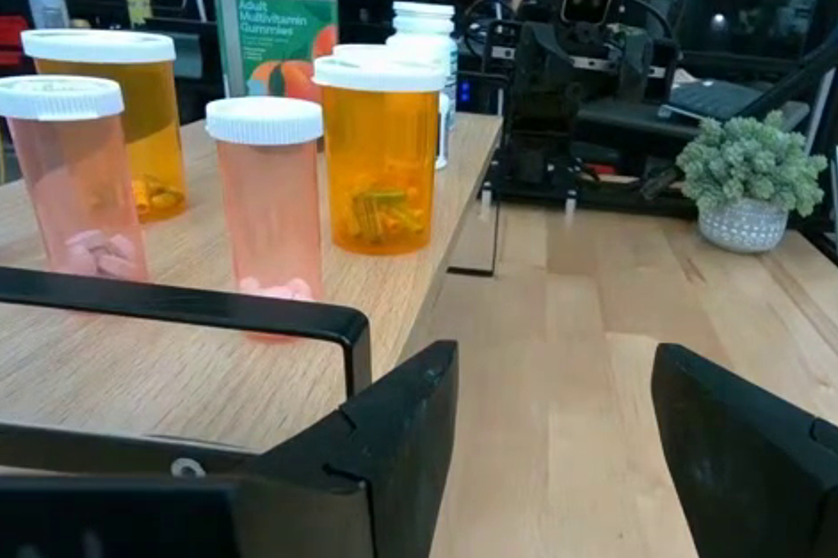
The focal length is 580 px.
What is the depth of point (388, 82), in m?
0.191
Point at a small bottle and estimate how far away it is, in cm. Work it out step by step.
Pixel: (278, 7)
Edges: (219, 23), (337, 23)
Size in the image = 337 - 219 = 118 px
True size ~ 6.1 cm
Depth = focal length * true size / size in the image = 580 * 6.1 / 118 = 30.0 cm
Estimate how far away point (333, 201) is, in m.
0.217
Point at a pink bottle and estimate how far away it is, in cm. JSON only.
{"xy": [265, 128], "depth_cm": 13.7}
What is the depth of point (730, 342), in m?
0.479
